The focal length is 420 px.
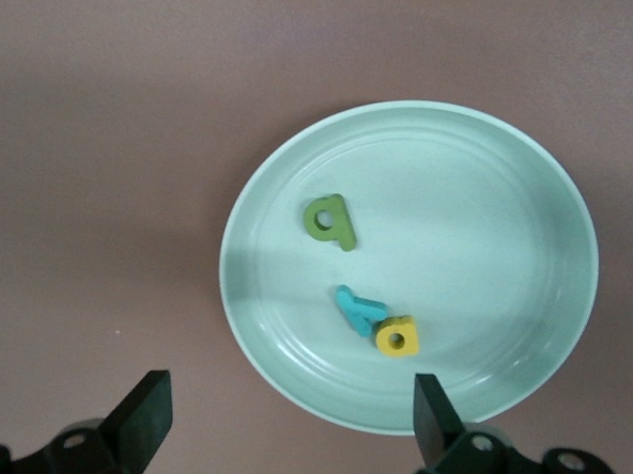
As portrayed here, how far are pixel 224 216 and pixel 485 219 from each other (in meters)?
0.147

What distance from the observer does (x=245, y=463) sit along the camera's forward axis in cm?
31.2

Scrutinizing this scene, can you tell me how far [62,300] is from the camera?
279mm

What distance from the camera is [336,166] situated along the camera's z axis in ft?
0.716

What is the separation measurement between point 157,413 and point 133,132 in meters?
0.158

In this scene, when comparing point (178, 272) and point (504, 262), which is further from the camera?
point (178, 272)

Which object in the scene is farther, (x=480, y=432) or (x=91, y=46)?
(x=91, y=46)

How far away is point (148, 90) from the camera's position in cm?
22.3

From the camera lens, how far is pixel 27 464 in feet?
0.345

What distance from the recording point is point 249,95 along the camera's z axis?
0.218m

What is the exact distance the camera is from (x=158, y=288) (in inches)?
10.51

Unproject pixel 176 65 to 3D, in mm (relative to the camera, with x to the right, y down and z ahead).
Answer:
(-73, -90, 216)

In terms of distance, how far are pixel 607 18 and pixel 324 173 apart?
0.151 metres

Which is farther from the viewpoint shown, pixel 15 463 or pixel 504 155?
pixel 504 155

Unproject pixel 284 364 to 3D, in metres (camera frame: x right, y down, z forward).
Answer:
(-0.020, 0.079, 0.258)

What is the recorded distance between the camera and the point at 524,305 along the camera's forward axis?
0.232 metres

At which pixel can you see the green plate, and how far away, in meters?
[482,221], 0.222 meters

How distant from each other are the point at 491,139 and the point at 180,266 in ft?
0.629
